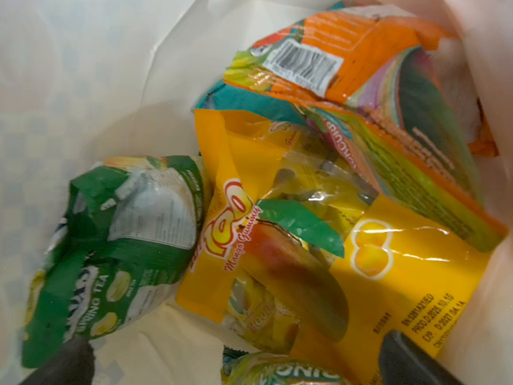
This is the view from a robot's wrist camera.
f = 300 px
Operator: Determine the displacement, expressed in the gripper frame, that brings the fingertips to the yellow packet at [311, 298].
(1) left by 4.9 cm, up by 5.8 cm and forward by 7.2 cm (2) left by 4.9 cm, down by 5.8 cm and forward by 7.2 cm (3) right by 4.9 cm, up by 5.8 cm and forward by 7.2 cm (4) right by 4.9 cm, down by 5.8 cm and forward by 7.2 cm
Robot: 4
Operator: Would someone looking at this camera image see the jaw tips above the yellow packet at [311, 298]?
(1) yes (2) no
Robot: 2
